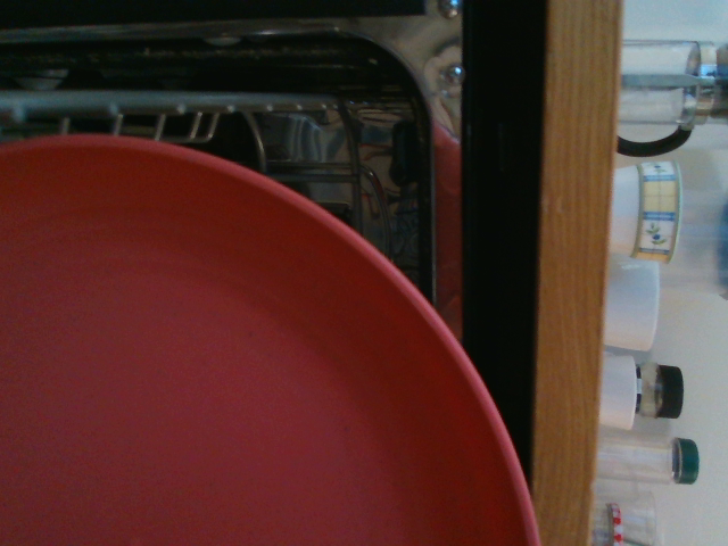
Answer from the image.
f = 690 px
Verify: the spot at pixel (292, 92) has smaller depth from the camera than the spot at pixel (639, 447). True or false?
True.

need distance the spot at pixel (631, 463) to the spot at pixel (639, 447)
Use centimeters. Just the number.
2.5

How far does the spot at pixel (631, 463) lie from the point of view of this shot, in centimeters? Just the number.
93.8

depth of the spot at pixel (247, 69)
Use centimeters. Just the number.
35.4

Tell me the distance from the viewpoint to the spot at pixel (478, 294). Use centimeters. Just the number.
32.9

